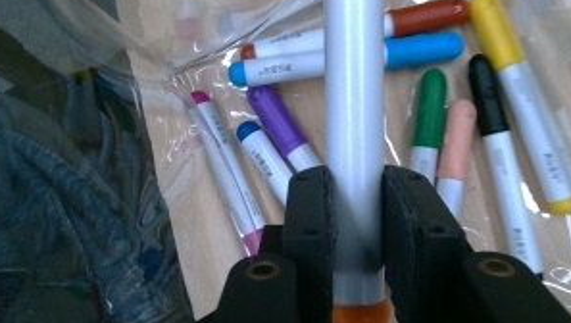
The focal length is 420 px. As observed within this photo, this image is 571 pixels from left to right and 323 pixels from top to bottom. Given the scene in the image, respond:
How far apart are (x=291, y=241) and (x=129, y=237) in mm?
245

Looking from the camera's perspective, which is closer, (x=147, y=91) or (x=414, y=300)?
(x=414, y=300)

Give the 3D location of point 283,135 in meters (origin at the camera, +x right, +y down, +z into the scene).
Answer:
(-0.001, -0.015, 0.239)

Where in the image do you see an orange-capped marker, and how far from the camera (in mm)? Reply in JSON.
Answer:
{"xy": [352, 85], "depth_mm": 111}

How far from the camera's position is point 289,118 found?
242mm

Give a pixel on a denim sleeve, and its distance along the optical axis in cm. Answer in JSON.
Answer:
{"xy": [12, 229], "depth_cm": 26.5}

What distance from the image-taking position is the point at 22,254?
25.6cm

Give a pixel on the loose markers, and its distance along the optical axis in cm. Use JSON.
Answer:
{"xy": [491, 106], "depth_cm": 22.5}

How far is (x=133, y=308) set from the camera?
10.82 inches

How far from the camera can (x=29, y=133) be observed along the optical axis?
347 mm

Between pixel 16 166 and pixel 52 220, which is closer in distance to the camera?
pixel 52 220

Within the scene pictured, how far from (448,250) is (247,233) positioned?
180 mm

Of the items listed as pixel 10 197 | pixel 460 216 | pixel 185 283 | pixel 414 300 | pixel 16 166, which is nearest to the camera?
pixel 414 300

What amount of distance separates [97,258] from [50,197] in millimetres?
61

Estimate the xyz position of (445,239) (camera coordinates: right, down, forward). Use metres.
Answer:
(0.030, 0.014, 0.075)

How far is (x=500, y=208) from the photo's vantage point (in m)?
0.226

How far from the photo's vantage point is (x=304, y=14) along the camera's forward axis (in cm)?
25.6

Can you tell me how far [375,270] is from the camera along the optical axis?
0.110 metres

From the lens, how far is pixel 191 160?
0.262m

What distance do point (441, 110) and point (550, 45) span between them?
82mm
